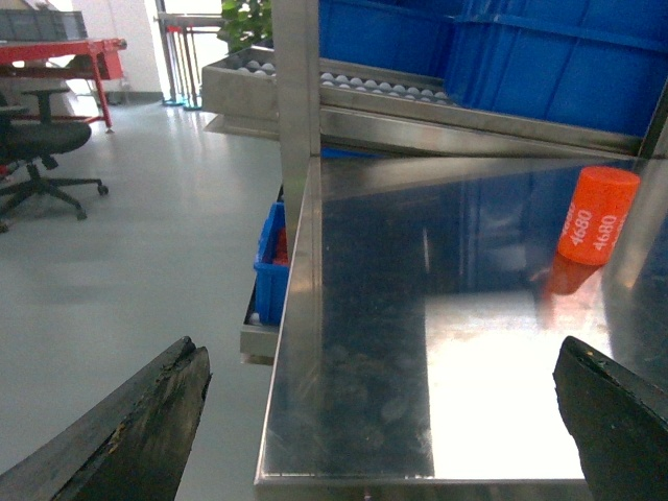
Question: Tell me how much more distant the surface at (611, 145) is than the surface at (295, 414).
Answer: Estimated 49.6 cm.

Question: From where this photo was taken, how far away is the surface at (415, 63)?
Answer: Around 116.8 cm.

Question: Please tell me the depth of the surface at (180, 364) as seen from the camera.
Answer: Depth: 8.6 cm.

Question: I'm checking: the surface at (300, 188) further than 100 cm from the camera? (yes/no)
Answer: No

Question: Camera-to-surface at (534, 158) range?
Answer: The surface at (534, 158) sits about 72.0 cm away.

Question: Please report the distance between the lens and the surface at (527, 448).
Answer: I'd say 22.9 cm.

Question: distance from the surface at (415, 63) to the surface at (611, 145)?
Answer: Just about 61.2 cm.

